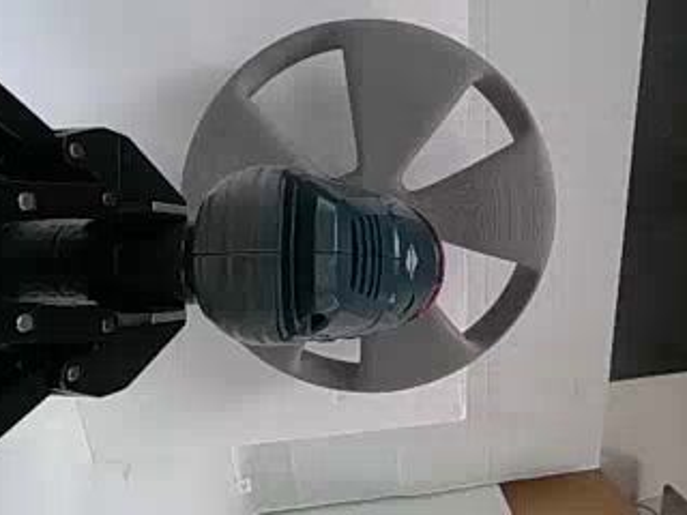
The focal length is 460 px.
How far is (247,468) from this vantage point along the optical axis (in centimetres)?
115.5

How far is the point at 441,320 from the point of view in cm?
37.2

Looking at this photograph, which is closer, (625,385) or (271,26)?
(271,26)

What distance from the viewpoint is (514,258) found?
0.35m

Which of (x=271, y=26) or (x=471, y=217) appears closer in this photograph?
(x=471, y=217)

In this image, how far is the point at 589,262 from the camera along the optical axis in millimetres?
1101

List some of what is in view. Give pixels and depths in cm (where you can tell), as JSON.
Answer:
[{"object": "wheel", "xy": [492, 211], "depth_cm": 34.3}, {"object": "drill", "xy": [368, 258]}]

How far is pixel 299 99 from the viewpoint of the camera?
41.4cm

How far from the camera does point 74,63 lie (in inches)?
15.58

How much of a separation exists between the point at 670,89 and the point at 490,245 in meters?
1.02

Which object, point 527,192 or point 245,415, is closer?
point 527,192

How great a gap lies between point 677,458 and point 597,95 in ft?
3.74

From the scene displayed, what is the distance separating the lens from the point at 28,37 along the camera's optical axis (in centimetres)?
38.9

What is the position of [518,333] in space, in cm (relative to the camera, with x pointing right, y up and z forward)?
(43.7, -19.0, 112.9)

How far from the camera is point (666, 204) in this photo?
3.658ft

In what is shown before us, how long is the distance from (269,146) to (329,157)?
0.10 metres

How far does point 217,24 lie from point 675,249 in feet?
4.09

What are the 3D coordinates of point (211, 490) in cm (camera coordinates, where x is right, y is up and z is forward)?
(-25.2, -44.7, 89.7)
